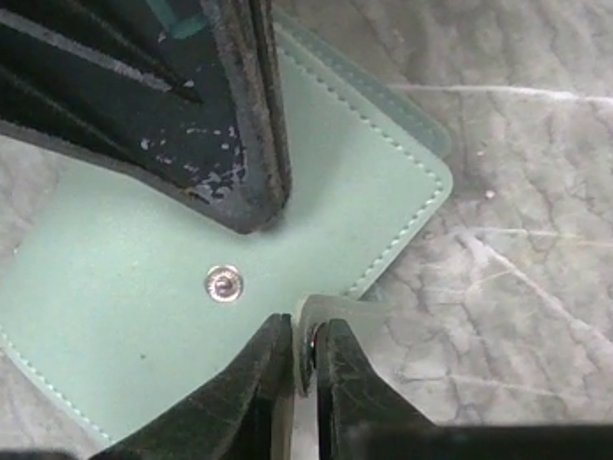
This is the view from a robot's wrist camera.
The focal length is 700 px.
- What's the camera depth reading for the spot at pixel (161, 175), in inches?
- about 5.3 inches
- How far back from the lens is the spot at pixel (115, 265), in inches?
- about 6.5 inches
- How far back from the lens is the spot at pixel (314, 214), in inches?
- about 6.0 inches
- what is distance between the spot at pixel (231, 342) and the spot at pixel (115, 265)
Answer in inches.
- about 1.3 inches
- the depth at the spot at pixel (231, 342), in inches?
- about 6.3 inches
